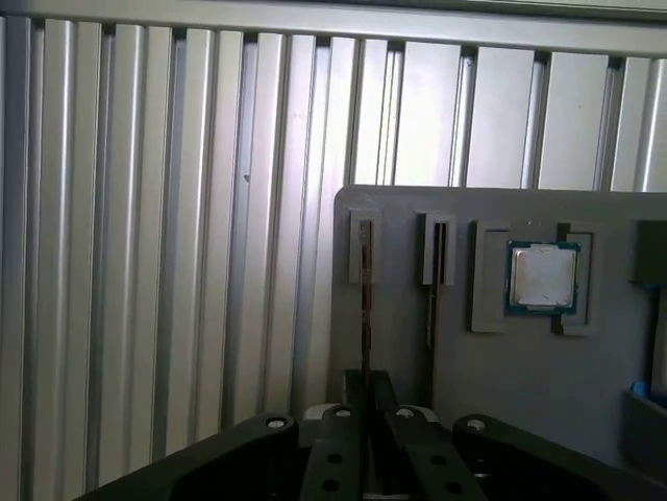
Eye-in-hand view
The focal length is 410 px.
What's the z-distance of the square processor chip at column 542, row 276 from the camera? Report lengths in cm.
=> Roughly 20.6 cm.
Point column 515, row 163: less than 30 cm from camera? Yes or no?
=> yes
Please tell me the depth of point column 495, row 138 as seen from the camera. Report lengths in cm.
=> Estimated at 21.9 cm.
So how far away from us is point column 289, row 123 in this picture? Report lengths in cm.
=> 22.4 cm or so.
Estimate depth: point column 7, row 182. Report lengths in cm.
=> I'd estimate 23.1 cm.
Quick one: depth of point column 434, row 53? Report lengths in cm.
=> Roughly 21.9 cm from the viewpoint.
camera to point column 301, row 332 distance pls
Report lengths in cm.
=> 23.0 cm, roughly.
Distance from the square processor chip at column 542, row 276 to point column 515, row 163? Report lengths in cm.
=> Roughly 6.2 cm.
